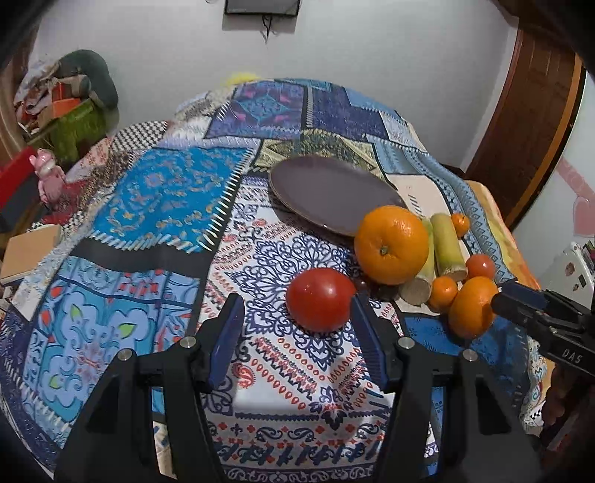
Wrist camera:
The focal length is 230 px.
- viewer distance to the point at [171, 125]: 0.548 m.
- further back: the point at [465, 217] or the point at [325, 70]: The point at [325, 70].
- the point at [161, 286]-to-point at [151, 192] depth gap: 0.098 m.
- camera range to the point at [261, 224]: 0.245 m.
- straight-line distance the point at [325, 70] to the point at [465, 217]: 1.311 m.
